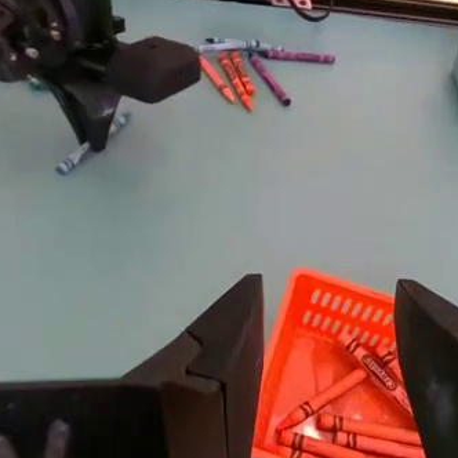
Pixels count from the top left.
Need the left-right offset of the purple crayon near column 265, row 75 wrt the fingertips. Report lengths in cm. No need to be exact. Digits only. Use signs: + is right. -4
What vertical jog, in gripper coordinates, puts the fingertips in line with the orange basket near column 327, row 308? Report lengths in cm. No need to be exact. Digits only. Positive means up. -10
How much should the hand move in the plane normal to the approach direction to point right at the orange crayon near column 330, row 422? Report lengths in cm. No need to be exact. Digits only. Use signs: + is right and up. (1, -15)
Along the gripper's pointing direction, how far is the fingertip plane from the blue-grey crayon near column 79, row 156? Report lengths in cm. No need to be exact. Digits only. 27
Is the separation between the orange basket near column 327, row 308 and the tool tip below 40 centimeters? Yep
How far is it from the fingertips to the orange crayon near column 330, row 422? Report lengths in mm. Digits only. 191
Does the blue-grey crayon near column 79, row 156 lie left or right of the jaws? left
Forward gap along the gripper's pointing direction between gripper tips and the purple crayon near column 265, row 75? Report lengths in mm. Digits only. 410
